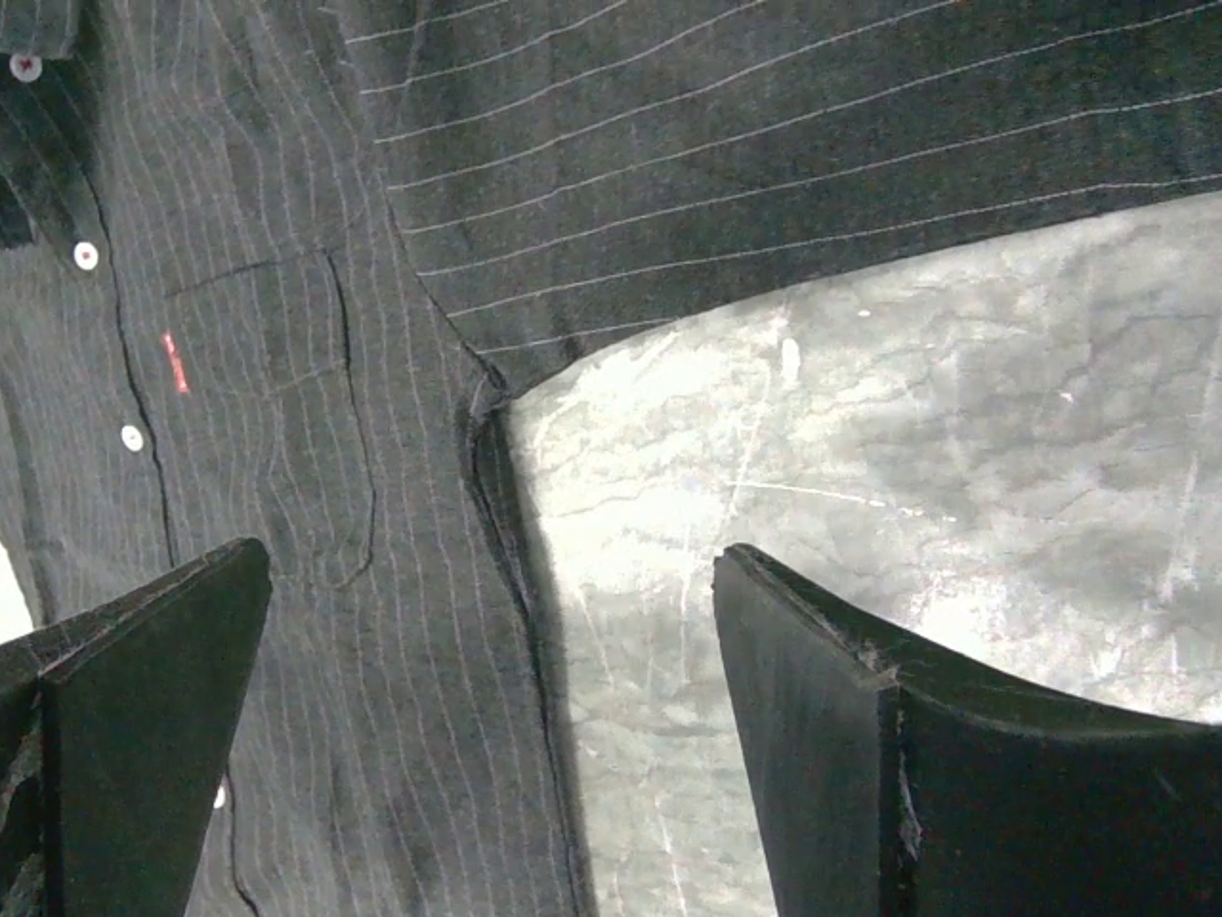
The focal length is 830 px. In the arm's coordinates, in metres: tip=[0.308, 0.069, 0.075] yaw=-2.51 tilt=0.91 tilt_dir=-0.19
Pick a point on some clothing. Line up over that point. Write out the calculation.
Clothing: pixel (252, 230)
Spot straight below the gripper: (684, 481)
Error right in the picture ≈ -0.162 m
Error up in the picture ≈ 0.059 m
Picture right, in the arm's axes = (cos(yaw), sin(yaw)) = (cos(-2.51), sin(-2.51)) = (-0.807, -0.590)
Picture up, in the arm's axes = (-sin(yaw), cos(yaw)) = (0.590, -0.807)
Move = error right · picture right + error up · picture up = -0.162 · (-0.807, -0.590) + 0.059 · (0.590, -0.807) = (0.166, 0.048) m
New position = tip + move = (0.308, 0.069) + (0.166, 0.048) = (0.474, 0.117) m
Length of the move = √(0.166² + 0.048²) = 0.173 m
Already lined up (within 0.02 m)? 0.173 ≥ 0.02, so no
